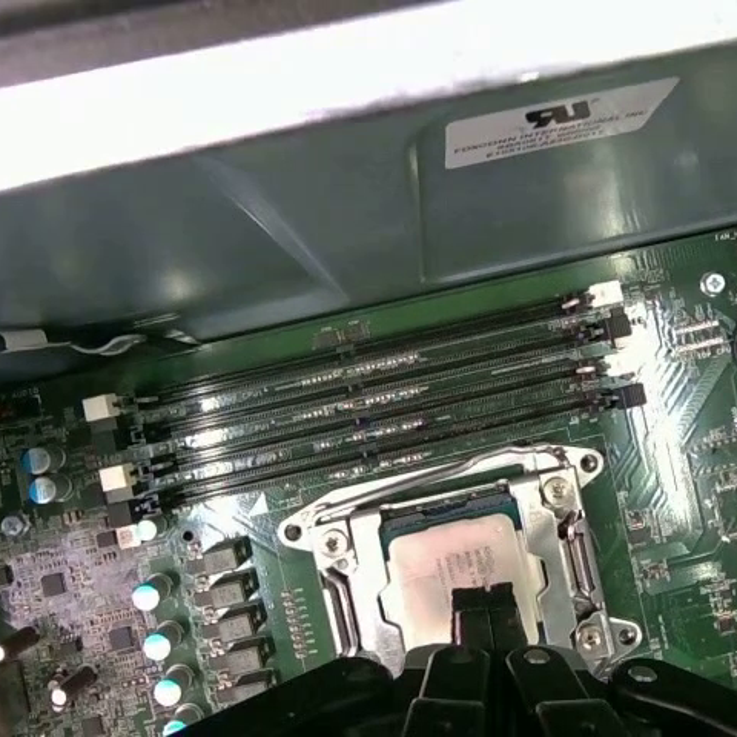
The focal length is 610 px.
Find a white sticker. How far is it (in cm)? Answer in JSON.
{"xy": [618, 111], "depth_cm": 8.1}
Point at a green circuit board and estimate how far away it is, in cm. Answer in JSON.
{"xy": [734, 461], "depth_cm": 19.4}
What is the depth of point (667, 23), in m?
0.04
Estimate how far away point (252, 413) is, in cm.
18.6
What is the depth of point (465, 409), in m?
0.19
